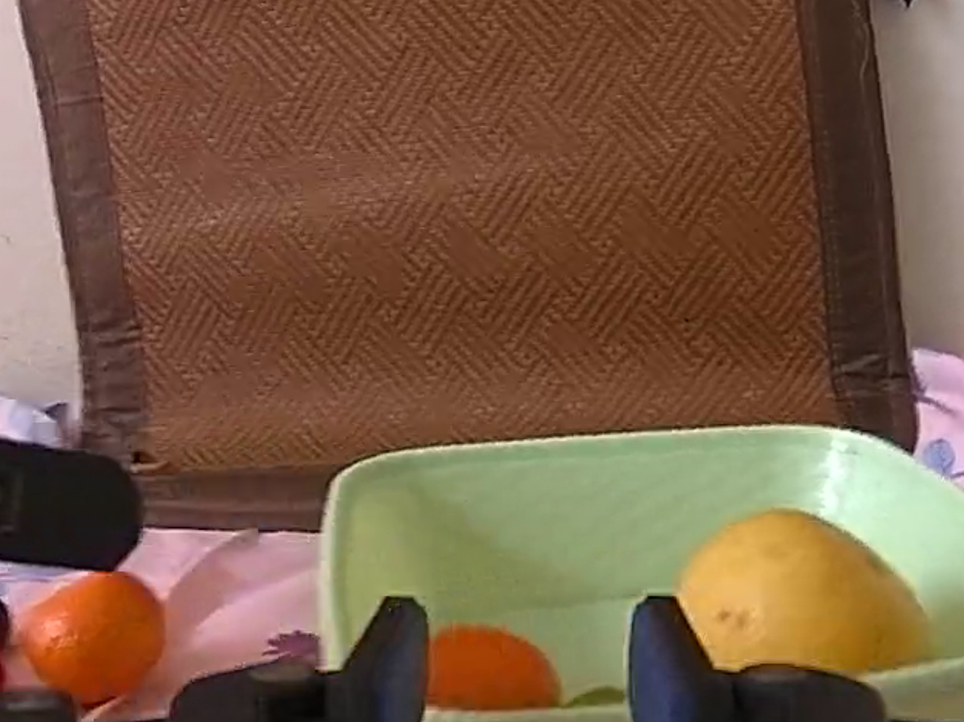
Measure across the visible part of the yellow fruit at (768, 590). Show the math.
Real size ≈ 5.4 cm
Opposite edges: (678, 585), (916, 599)
Apparent size = √((916 − 678)² + (599 − 585)²) = 238 px
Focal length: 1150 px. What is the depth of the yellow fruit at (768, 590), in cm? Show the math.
Distance from the camera = focal length × real size / apparent size = 1150 × 5.4 / 238 = 26.1 cm
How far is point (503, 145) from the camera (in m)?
0.496
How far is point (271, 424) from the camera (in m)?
0.525
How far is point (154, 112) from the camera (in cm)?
51.2
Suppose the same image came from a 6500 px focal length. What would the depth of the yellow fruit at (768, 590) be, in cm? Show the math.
Distance from the camera = focal length × real size / apparent size = 6500 × 5.4 / 238 = 147.5 cm
